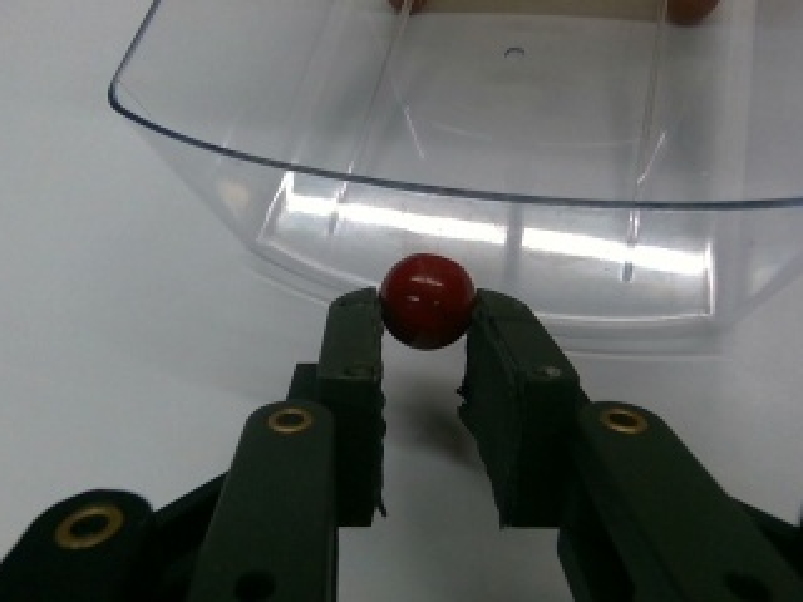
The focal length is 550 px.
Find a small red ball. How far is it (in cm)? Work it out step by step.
Position in the image: (427, 299)
Endpoints: (427, 254), (427, 349)
Apparent size = 349 − 254 = 95 px
Real size ≈ 1.6 cm
Distance = focal length × real size / apparent size = 550 × 1.6 / 95 = 9.3 cm
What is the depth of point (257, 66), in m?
0.200
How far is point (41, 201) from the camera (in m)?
0.179
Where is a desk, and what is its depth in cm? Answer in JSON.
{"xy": [11, 312], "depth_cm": 15.6}
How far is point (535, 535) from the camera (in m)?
0.104
